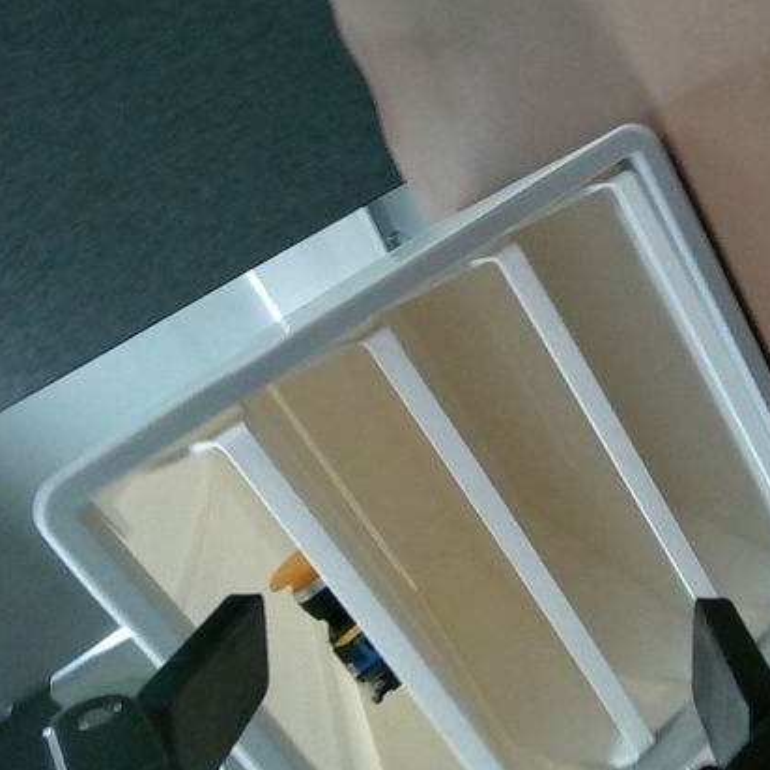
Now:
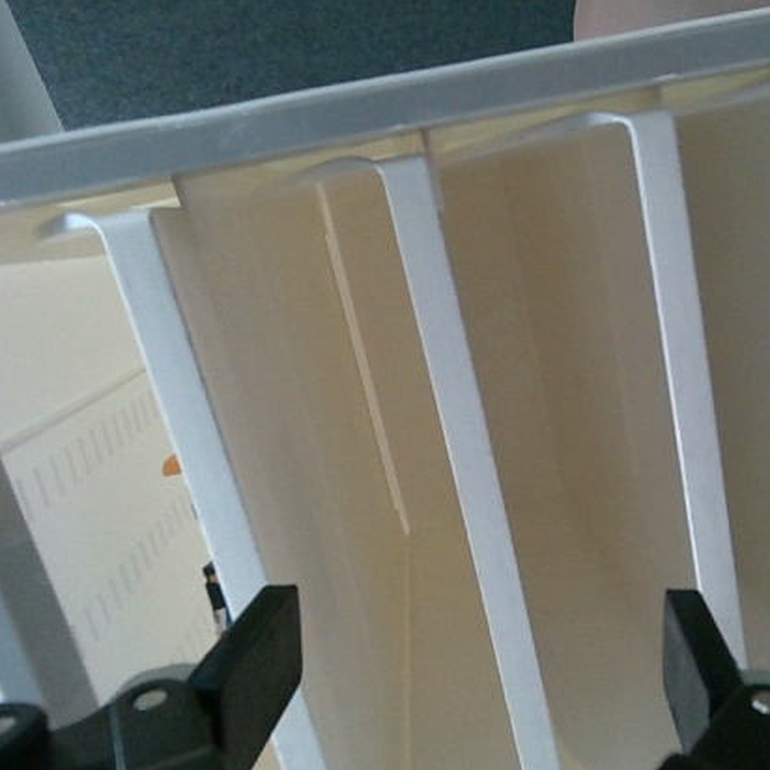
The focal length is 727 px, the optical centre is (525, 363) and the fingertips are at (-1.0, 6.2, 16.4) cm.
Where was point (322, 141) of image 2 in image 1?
[326, 345]
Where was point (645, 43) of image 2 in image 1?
[491, 215]
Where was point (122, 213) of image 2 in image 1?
[228, 430]
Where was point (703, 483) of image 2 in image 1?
[626, 458]
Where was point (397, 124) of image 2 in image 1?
[368, 317]
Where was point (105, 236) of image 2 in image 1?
[225, 448]
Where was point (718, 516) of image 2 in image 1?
[647, 480]
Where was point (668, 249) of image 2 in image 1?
[546, 323]
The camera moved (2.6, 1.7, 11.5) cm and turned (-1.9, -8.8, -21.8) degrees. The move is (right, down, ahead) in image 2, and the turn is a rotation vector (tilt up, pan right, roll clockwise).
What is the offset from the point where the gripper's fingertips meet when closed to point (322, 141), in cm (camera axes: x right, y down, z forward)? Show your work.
In image 1: (326, 345)
Lens distortion: small
With the camera's turn undone = (326, 345) rotated by (1.9, 8.8, 21.8) degrees = (464, 272)
Shift in x = 464 − 322 = 142 px
Pixels from centre = 464 − 525 = -61 px
Depth = (focal length × move right − pixels from centre × move ahead) ÷ shift = (727 × 2.6 − (-61) × 11.5) ÷ 142 = (1890.2 − (-701.5)) ÷ 142 = 2591.7 ÷ 142 = 18.3 cm
Right of the camera = (x − centre x) × depth ÷ focal length = (322 − 525) × 18.3 ÷ 727 = -5.1 cm
Down from the camera = (y − centre y) × depth ÷ focal length = (141 − 363) × 18.3 ÷ 727 = -5.6 cm
Offset = (right, down, depth) − fingertips = (-5.1, -5.6, 18.3) − (-1.0, 6.2, 16.4) = (-4.1, -11.8, 1.9) cm
Would closing now pinch that exact spot? no
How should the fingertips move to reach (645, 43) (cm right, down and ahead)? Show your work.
In image 1: (491, 215)
Lens distortion: small
With the camera's turn undone = (491, 215) rotated by (1.9, 8.8, 21.8) degrees = (664, 208)
Shift in y = 208 − 43 = 165 px
Pixels from centre = 208 − 363 = -155 px
Depth = (focal length × move down − pixels from centre × move ahead) ÷ shift = (727 × 1.7 − (-155) × 11.5) ÷ 165 = (1235.9 − (-1782.5)) ÷ 165 = 3018.4 ÷ 165 = 18.3 cm
Right of the camera = (x − centre x) × depth ÷ focal length = (645 − 525) × 18.3 ÷ 727 = 3.0 cm
Down from the camera = (y − centre y) × depth ÷ focal length = (43 − 363) × 18.3 ÷ 727 = -8.1 cm
Offset = (right, down, depth) − fingertips = (3.0, -8.1, 18.3) − (-1.0, 6.2, 16.4) = (4.0, -14.3, 1.9) cm
Would closing now pinch that exact spot? no
